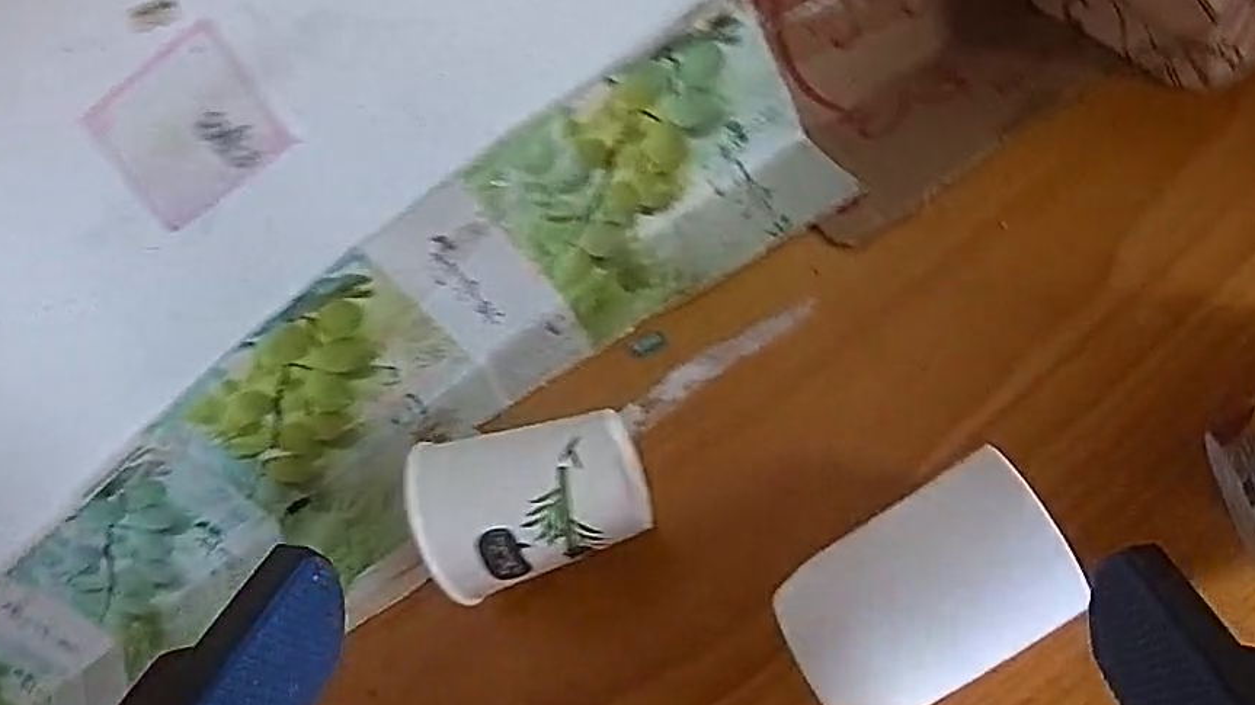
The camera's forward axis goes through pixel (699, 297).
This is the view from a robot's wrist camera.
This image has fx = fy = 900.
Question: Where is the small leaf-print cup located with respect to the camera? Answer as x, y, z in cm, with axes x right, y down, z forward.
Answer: -6.6, 7.8, 32.9

